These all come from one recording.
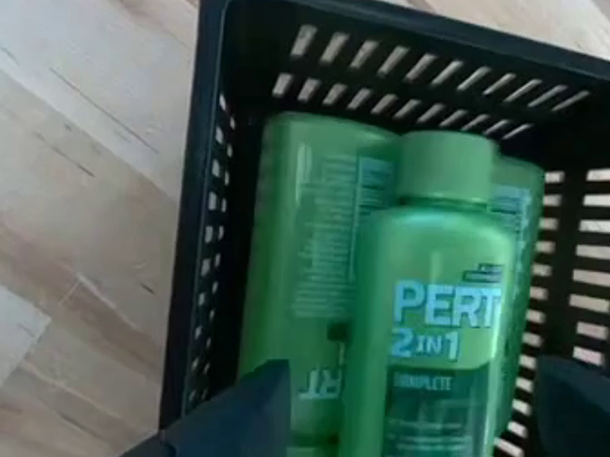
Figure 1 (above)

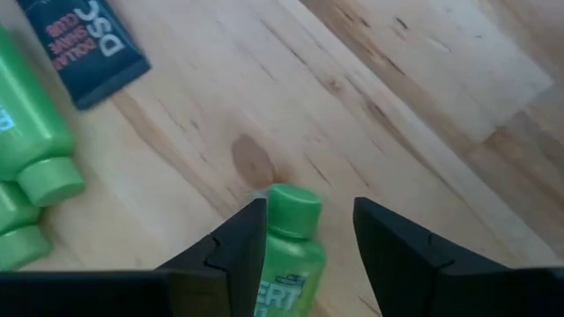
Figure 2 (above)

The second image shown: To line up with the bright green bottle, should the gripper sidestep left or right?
Left.

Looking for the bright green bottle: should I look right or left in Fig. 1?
Right.

